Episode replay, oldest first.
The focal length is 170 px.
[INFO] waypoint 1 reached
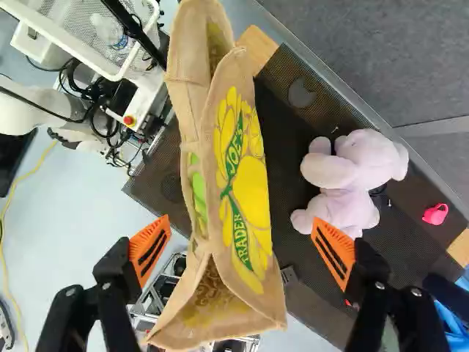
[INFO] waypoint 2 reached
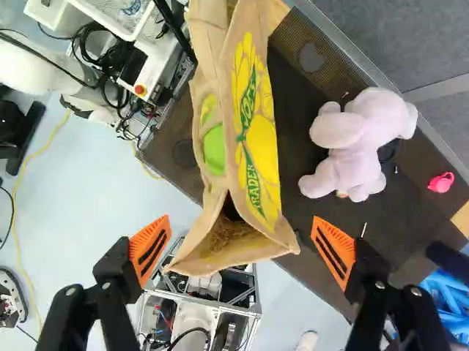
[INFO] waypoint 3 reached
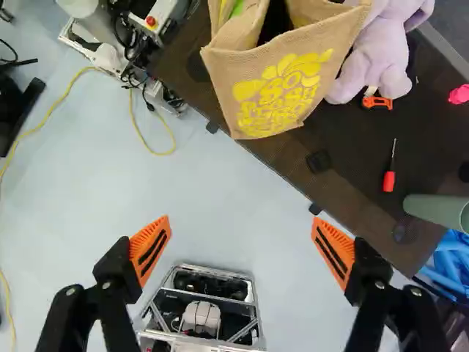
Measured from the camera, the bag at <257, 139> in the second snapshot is 39.3 cm away.
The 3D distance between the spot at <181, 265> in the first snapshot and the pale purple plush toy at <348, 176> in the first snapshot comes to 110.7 cm.
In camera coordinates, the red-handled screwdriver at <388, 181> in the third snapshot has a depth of 53.6 cm.
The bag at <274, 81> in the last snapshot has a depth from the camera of 28.0 cm.
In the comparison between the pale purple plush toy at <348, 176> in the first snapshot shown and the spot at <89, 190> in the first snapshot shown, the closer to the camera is the pale purple plush toy at <348, 176> in the first snapshot shown.
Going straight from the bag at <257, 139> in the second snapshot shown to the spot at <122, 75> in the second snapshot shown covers 60.3 cm.
